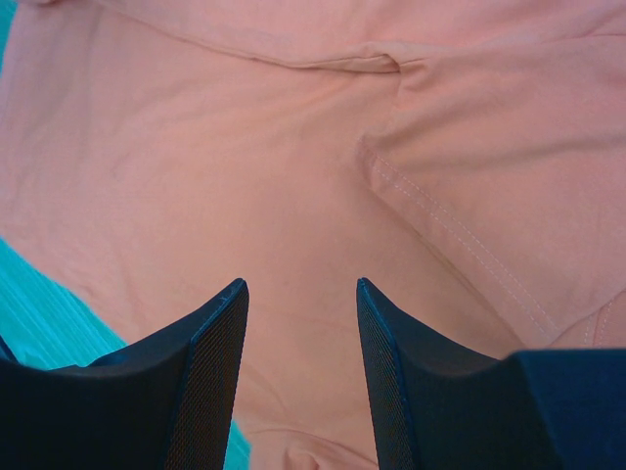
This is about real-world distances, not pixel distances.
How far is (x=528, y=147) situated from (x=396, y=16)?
0.354 feet

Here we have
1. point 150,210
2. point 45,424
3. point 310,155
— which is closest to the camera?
point 45,424

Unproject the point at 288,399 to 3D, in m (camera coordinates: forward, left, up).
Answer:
(0.263, 0.019, -0.111)

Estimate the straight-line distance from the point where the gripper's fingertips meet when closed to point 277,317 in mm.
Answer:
122

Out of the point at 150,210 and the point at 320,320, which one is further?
the point at 150,210

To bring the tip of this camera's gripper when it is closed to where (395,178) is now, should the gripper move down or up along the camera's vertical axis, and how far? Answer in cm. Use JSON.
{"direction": "up", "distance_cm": 5.4}

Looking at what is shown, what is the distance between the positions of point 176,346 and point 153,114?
0.27 metres

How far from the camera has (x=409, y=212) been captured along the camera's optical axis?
0.742 ft

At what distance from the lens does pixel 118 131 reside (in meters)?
0.32

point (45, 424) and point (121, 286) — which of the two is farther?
point (121, 286)

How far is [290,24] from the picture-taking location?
0.825 ft

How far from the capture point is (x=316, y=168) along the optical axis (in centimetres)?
24.9

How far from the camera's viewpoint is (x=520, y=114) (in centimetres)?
20.3

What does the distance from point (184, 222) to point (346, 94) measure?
152 millimetres

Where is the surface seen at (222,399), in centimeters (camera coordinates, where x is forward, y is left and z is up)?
(10.8, 2.6, -4.6)

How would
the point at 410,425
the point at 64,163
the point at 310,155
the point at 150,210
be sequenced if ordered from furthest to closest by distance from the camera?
1. the point at 64,163
2. the point at 150,210
3. the point at 310,155
4. the point at 410,425

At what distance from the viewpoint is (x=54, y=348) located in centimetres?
36.1

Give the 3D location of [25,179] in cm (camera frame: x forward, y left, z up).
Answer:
(36.7, 28.1, 5.6)

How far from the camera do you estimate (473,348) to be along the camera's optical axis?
21.7cm

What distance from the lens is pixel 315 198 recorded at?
0.819 feet

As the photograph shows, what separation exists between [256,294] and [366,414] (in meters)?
0.11

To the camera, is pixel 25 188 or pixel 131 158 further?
pixel 25 188

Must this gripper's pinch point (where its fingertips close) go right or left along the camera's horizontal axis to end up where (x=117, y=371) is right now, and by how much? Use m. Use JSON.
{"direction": "left", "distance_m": 0.028}

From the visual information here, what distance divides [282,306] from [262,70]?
0.16 meters

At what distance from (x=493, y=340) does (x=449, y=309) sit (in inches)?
1.11

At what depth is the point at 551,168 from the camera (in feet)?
0.65

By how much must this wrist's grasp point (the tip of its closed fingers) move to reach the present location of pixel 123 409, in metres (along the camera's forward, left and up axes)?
(-0.094, 0.022, -0.005)
